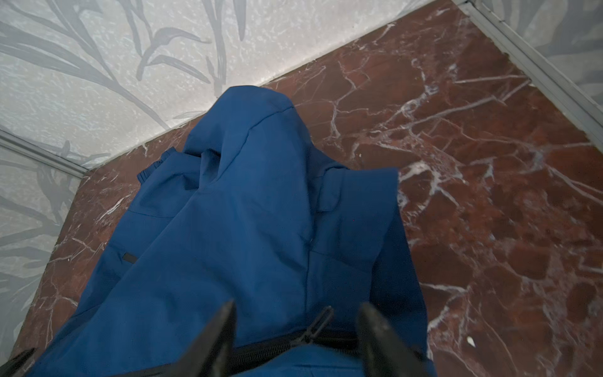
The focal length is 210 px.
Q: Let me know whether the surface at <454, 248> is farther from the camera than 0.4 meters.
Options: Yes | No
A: No
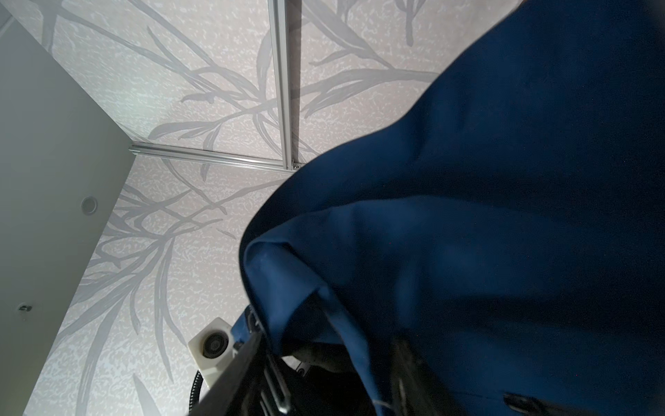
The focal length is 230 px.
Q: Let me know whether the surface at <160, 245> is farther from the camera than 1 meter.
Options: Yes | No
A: No
